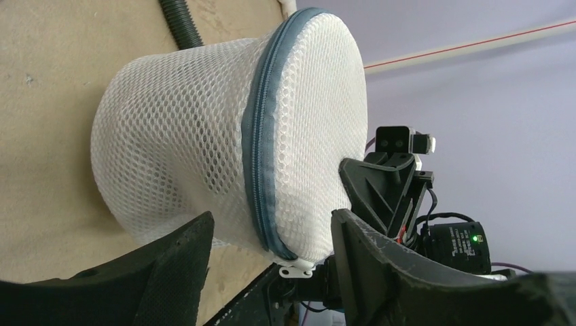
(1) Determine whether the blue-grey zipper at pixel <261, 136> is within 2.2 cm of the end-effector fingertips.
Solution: No
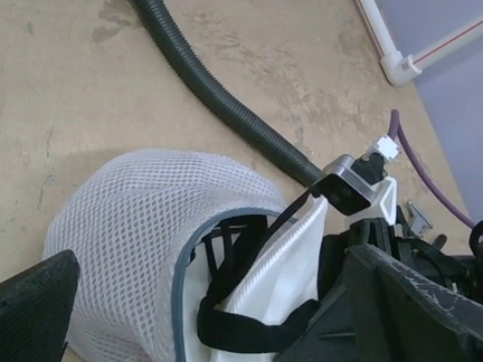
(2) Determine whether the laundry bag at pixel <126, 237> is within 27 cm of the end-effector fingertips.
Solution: Yes
